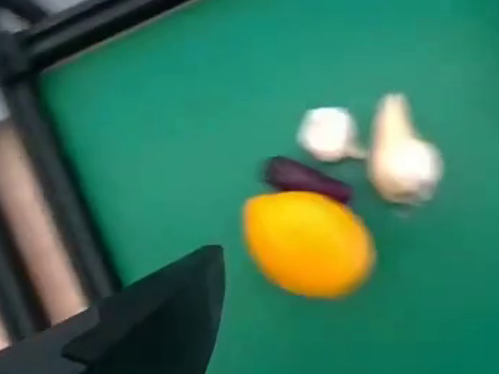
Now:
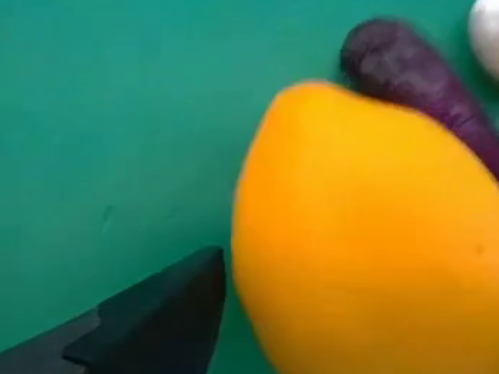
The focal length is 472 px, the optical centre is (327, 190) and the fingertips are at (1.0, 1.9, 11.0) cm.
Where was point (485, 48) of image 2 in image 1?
[312, 152]
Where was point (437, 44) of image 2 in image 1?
[296, 158]
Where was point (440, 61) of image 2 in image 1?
[300, 165]
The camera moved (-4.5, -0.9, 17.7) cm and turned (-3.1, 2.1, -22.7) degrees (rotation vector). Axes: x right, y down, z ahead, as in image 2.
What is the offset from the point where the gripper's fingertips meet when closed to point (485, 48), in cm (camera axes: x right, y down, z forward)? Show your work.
In image 1: (312, 152)
Lens distortion: small
Without the rotation = (312, 152) rotated by (3.1, -2.1, 22.7) degrees = (316, 120)
Parallax in x = 316 - 485 = -169 px
Pixels from centre = 316 - 327 = -11 px
Depth = (focal length * move right - pixels from centre * move ahead) / parallax = (472 * (-4.5) - (-11) * 17.7) / (-169) = (-2124 - (-194.7)) / (-169) = -1929.3 / (-169) = 11.4 cm
Right of the camera = (x - centre x) * depth / focal length = (485 - 327) * 11.4 / 472 = 3.8 cm
Down from the camera = (y - centre y) * depth / focal length = (48 - 190) * 11.4 / 472 = -3.4 cm
Offset = (right, down, depth) - fingertips = (3.8, -3.4, 11.4) - (1.0, 1.9, 11.0) = (2.8, -5.3, 0.4) cm
Between the fingers? no
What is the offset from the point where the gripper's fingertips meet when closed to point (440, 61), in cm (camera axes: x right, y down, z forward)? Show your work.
In image 1: (300, 165)
Lens distortion: small
Without the rotation = (300, 165) rotated by (3.1, -2.1, 22.7) degrees = (300, 128)
Parallax in x = 300 - 440 = -140 px
Pixels from centre = 300 - 327 = -27 px
Depth = (focal length * move right - pixels from centre * move ahead) / parallax = (472 * (-4.5) - (-27) * 17.7) / (-140) = (-2124 - (-477.9)) / (-140) = -1646.1 / (-140) = 11.8 cm
Right of the camera = (x - centre x) * depth / focal length = (440 - 327) * 11.8 / 472 = 2.8 cm
Down from the camera = (y - centre y) * depth / focal length = (61 - 190) * 11.8 / 472 = -3.2 cm
Offset = (right, down, depth) - fingertips = (2.8, -3.2, 11.8) - (1.0, 1.9, 11.0) = (1.8, -5.1, 0.8) cm
Between the fingers? no
